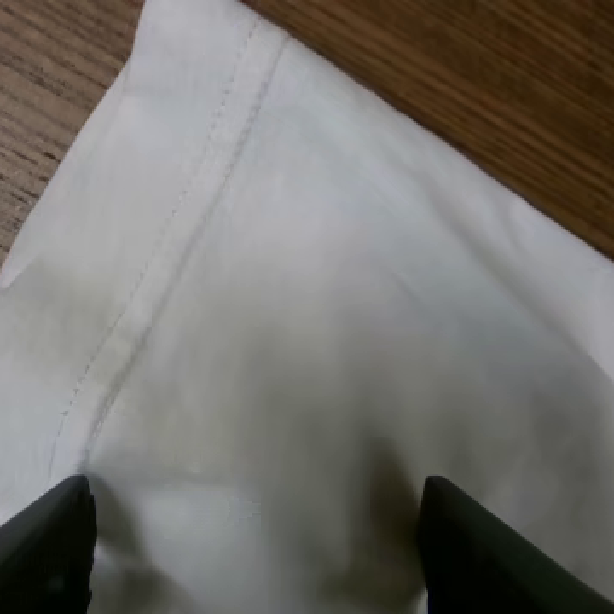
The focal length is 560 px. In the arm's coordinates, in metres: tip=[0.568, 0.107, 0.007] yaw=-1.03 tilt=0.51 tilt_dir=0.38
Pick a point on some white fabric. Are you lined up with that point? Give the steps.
White fabric: at (297, 324)
Spot straight below the gripper: (251, 484)
Error right in the picture ≈ 0.009 m
Error up in the picture ≈ 0.032 m
Picture right, in the arm's axes = (cos(yaw), sin(yaw)) = (cos(-1.03), sin(-1.03)) = (0.515, -0.857)
Picture up, in the arm's axes = (-sin(yaw), cos(yaw)) = (0.857, 0.515)
Move = error right · picture right + error up · picture up = 0.009 · (0.515, -0.857) + 0.032 · (0.857, 0.515) = (0.032, 0.009) m
Goal = tip + move = (0.568, 0.107) + (0.032, 0.009) = (0.600, 0.116) m
Length of the move = √(0.032² + 0.009²) = 0.033 m
Lined up (within 0.02 m)? 0.033 ≥ 0.02, so no
